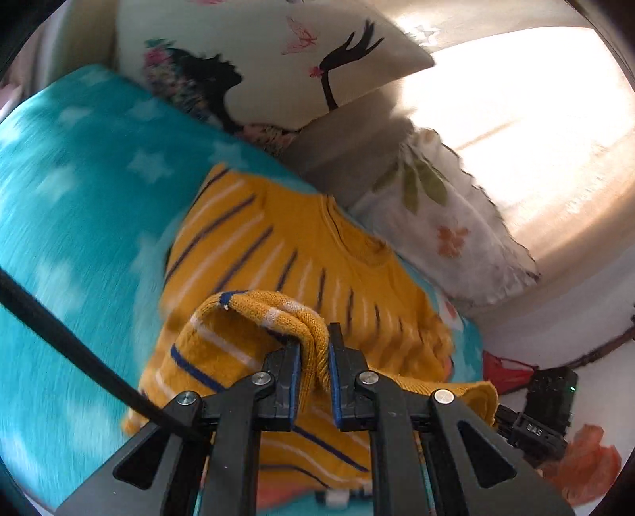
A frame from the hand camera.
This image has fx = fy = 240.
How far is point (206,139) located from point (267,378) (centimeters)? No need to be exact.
30 cm.

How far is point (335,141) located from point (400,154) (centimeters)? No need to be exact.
10 cm.

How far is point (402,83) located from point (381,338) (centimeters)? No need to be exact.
33 cm.

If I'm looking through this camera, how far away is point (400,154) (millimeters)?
305 mm.

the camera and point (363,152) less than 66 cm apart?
Yes.

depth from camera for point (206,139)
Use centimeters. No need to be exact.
26 cm.

